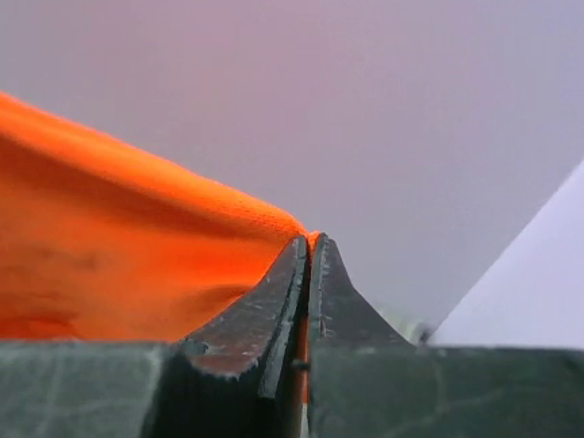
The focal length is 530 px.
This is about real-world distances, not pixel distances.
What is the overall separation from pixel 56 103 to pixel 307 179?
0.380 metres

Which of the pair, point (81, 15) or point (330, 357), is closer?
point (330, 357)

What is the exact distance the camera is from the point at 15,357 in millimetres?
36

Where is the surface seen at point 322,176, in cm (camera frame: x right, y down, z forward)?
(4.4, -6.2, 76.1)

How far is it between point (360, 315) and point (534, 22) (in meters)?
0.581

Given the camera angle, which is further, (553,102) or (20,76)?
(20,76)

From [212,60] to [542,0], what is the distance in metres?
0.398

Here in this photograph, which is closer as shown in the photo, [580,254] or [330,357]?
[330,357]

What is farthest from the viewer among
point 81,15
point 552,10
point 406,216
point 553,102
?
point 406,216

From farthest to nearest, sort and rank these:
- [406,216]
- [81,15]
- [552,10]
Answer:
[406,216] → [81,15] → [552,10]

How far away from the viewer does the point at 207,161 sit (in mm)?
790

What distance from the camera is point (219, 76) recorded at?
693 millimetres

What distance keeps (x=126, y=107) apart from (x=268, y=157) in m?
0.212

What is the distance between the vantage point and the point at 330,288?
0.341 feet

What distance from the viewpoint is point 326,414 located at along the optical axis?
0.032 meters

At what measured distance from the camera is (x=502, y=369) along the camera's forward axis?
33 millimetres

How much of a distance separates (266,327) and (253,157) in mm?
690

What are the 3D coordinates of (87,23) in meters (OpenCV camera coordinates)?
(-0.263, -0.252, 0.686)

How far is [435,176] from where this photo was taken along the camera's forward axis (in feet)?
2.350

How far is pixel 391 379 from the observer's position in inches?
1.30

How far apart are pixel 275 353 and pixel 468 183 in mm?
683

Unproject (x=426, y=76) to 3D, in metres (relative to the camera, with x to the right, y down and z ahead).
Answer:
(0.164, -0.173, 0.627)

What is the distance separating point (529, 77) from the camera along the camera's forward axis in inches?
23.49
